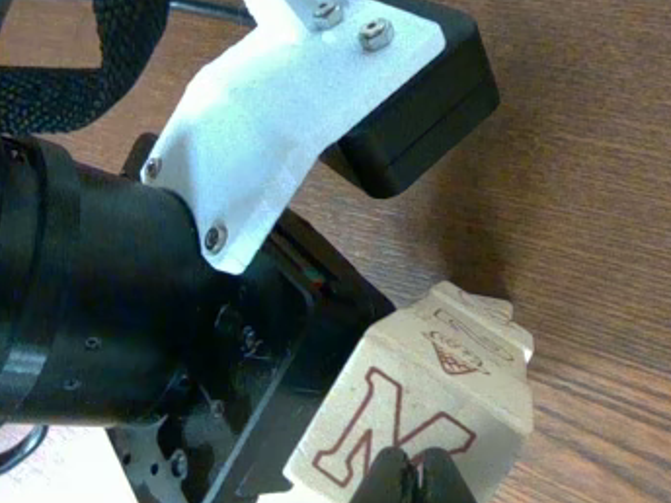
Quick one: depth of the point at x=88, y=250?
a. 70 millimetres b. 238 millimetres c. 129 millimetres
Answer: c
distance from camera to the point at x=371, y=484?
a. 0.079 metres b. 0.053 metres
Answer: a
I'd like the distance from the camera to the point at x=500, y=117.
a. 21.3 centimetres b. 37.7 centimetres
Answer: a
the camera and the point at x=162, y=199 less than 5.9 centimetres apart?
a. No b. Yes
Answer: a
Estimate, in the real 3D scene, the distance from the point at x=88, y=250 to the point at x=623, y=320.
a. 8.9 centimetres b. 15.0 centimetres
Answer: b
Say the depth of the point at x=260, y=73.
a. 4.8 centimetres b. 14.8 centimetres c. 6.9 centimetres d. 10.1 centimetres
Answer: b
